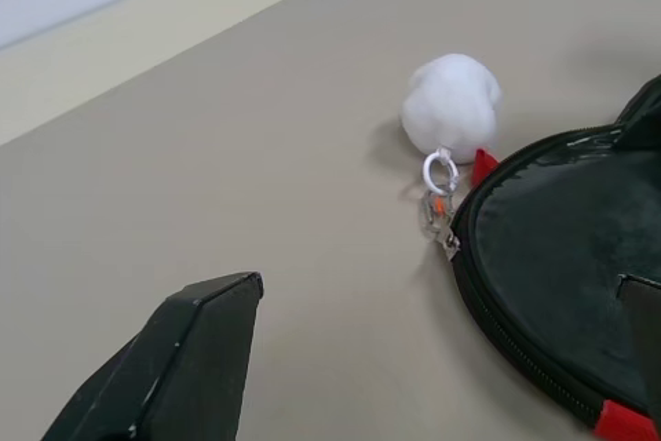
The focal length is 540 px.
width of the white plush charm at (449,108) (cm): 5
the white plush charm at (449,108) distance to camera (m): 0.27
